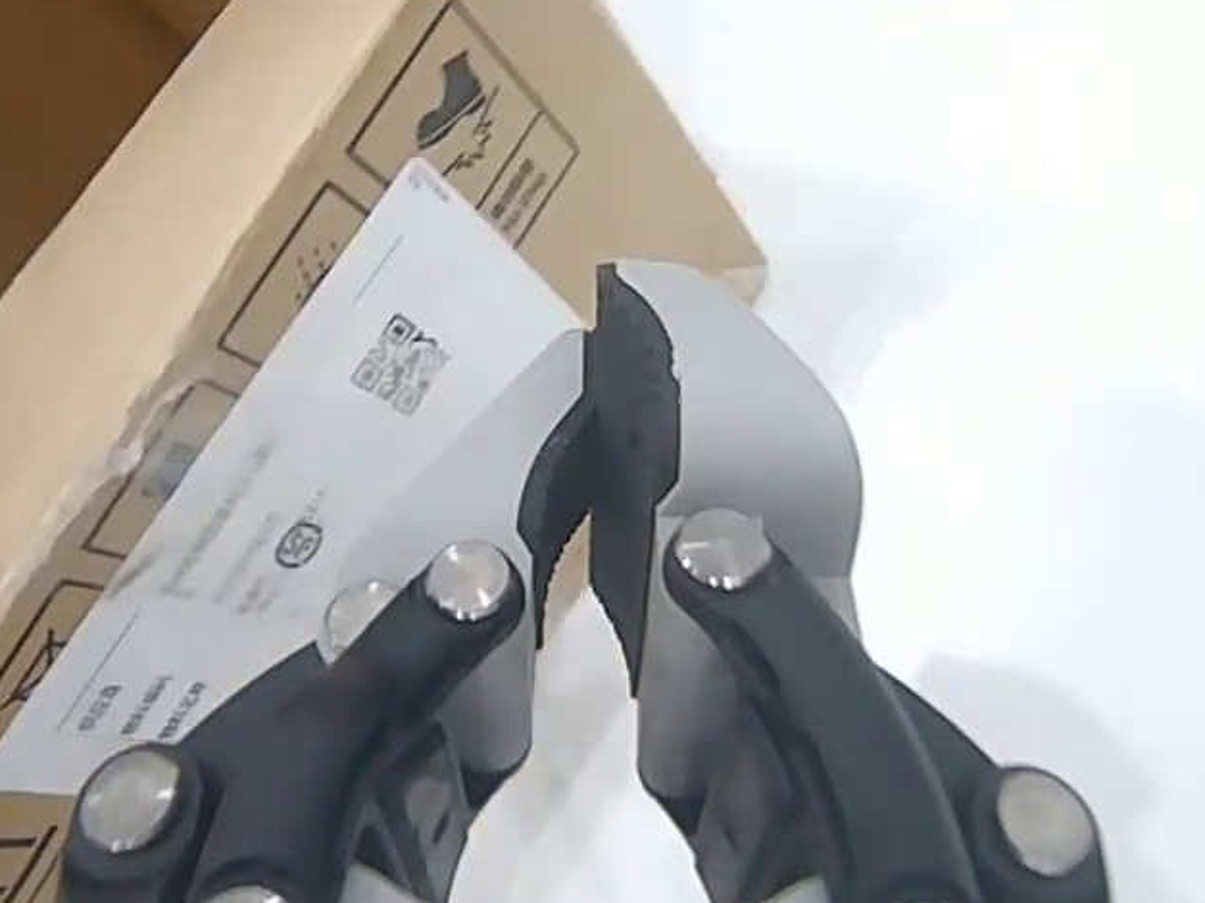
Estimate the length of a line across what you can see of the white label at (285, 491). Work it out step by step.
Real size ≈ 12.9 cm
Endpoints: (37, 792), (498, 235)
Size in pixels = sqrt((498 - 37)^2 + (792 - 235)^2) = 723 px
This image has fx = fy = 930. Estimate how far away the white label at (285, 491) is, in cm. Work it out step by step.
Distance from the camera = focal length * real size / size in pixels = 930 * 12.9 / 723 = 16.6 cm
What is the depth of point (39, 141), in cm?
38.6
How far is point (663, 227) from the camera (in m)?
0.23
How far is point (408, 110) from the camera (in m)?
0.16
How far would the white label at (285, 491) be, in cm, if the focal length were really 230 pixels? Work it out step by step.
Distance from the camera = focal length * real size / size in pixels = 230 * 12.9 / 723 = 4.1 cm
